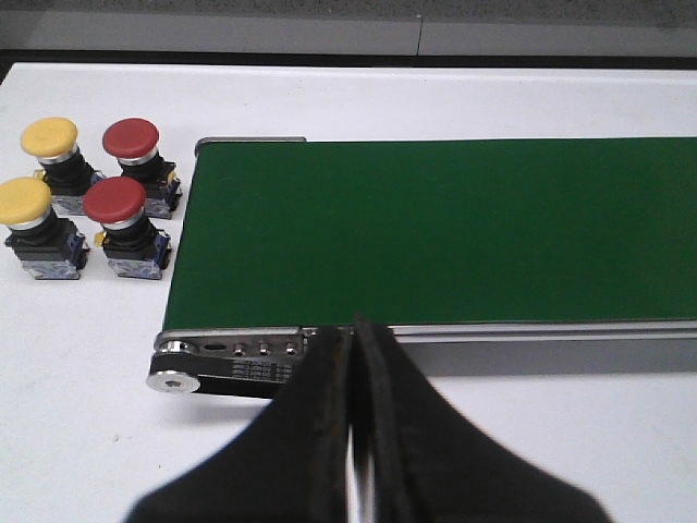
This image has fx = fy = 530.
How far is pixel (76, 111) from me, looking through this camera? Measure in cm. Approximately 50.7 centimetres
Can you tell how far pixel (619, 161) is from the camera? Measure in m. Approximately 0.380 metres
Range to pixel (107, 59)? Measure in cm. Approximately 55.6 centimetres
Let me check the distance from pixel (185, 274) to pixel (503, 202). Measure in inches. Approximately 8.2 inches
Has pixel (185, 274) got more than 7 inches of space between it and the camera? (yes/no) Yes
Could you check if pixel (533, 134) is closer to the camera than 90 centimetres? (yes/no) Yes
